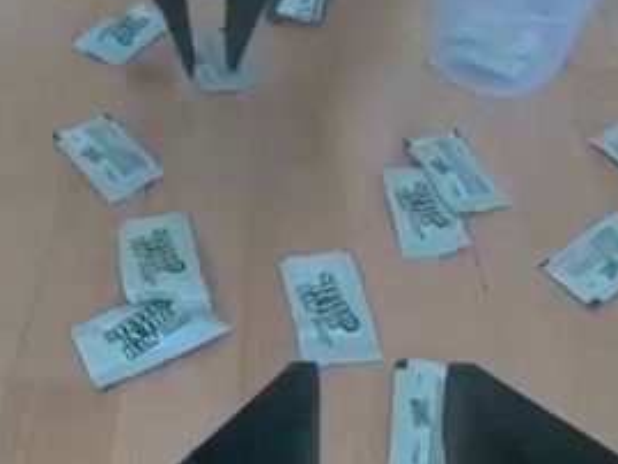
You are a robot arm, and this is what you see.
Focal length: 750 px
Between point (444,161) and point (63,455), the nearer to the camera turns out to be point (63,455).
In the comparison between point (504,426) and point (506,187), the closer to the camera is point (504,426).
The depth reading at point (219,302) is 34 cm.
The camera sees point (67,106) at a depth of 43 cm.
